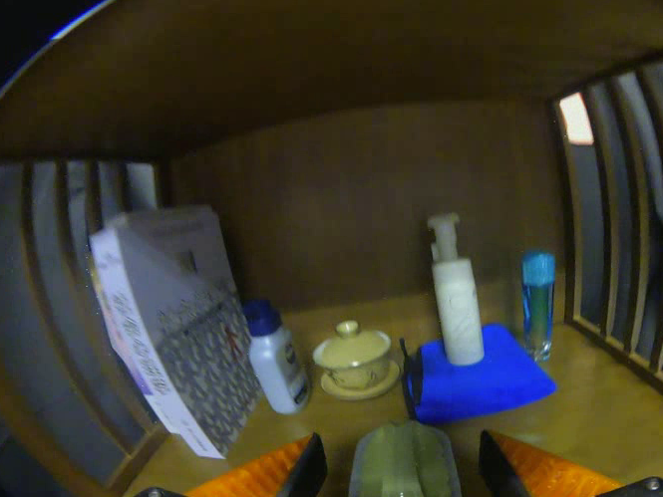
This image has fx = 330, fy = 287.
[request] How far is the folded blue cloth at pixel (478, 381) from me, looking through this camera? Tell me briefly.
[reply] I'd say 25.7 centimeters.
[request] How far is the white pump bottle at pixel (456, 308) from me, looking through this camera? Tell me briefly.
[reply] Depth: 30.4 centimeters.
[request] Could you tell me how far apart the patterned box at pixel (172, 331) and the wooden countertop at pixel (607, 422) really are? Tell me briefly.
[reply] That's roughly 37.7 centimeters.
[request] How far into the scene is the patterned box at pixel (172, 331), counting from the camera? Tell me briefly.
[reply] Estimated at 24.3 centimeters.
[request] Checking: how far is the wooden countertop at pixel (607, 422) from my camera right now? Tell me briefly.
[reply] The wooden countertop at pixel (607, 422) sits about 15.6 centimeters away.
